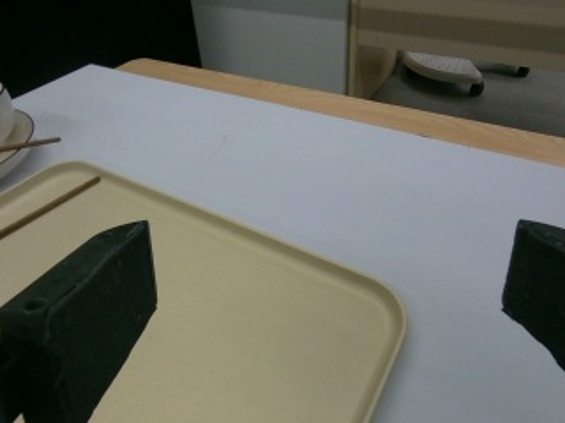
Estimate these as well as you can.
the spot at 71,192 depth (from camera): 37.2 cm.
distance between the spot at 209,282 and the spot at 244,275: 2.6 cm.
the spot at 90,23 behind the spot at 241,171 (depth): 81.6 cm.
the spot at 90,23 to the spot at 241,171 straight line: 112.6 cm.
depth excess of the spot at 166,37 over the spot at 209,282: 116.5 cm.
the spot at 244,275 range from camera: 28.5 cm.
